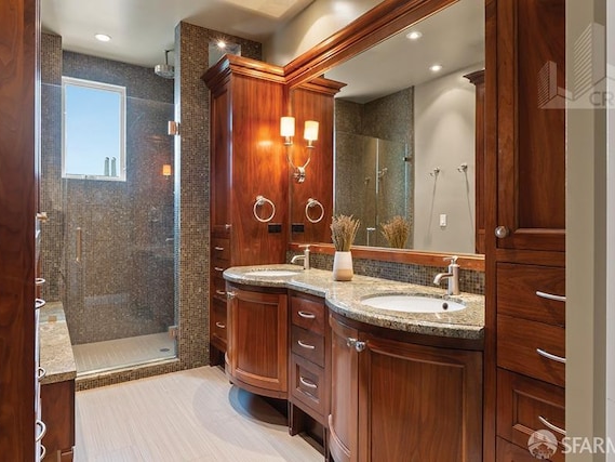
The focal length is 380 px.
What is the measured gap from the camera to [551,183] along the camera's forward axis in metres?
1.11

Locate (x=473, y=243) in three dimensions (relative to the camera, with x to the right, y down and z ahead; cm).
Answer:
(79, 6, 183)

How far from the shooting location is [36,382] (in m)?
0.98

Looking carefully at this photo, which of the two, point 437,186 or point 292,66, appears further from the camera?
point 292,66

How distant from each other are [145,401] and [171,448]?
69 cm

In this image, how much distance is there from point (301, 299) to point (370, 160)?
1.00 m

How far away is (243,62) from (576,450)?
307cm

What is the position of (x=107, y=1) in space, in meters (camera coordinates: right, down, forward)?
(-1.52, -1.74, 2.89)

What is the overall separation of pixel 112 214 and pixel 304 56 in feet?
7.84

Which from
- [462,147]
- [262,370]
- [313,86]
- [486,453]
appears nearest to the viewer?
[486,453]

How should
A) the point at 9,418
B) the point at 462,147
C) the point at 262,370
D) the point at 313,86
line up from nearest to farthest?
the point at 9,418
the point at 462,147
the point at 262,370
the point at 313,86

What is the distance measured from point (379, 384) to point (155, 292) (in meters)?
3.02

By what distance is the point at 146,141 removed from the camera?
3855mm

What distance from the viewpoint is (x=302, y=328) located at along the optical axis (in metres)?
2.14

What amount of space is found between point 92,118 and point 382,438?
3829 millimetres

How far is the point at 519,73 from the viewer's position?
3.83ft

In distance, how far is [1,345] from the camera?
35.0 inches

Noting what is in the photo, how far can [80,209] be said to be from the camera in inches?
142

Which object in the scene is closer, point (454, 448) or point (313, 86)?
point (454, 448)

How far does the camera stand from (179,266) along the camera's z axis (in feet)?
10.7

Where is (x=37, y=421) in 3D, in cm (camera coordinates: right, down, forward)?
(-75, 53, 106)

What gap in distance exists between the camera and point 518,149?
1176 millimetres

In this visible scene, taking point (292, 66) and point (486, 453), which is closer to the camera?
point (486, 453)
